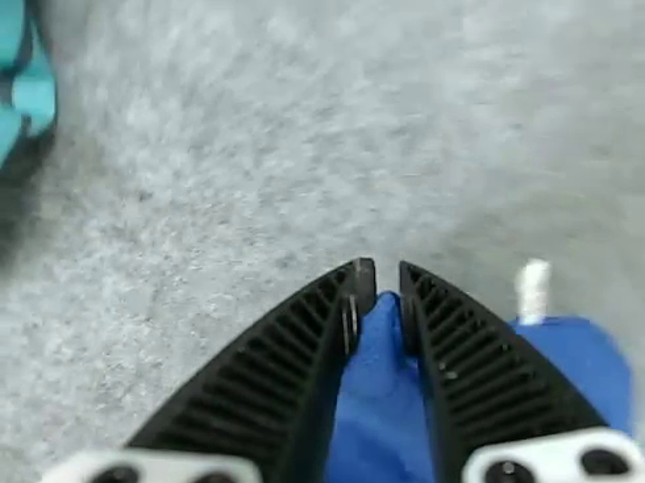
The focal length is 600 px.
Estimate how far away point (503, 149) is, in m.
0.22
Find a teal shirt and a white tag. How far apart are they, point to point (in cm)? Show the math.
Teal shirt: at (20, 67), depth ≈ 17.4 cm
White tag: at (533, 290), depth ≈ 23.9 cm
Offset in the image plane ≈ 18.0 cm
Depth offset = 23.9 − 17.4 = 6.5 cm
Straight-line distance = √(offset in the image plane² + depth offset²) = √(18.0² + 6.5²) = 19.1 cm
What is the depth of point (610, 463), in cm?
7.6
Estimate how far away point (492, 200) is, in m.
0.23
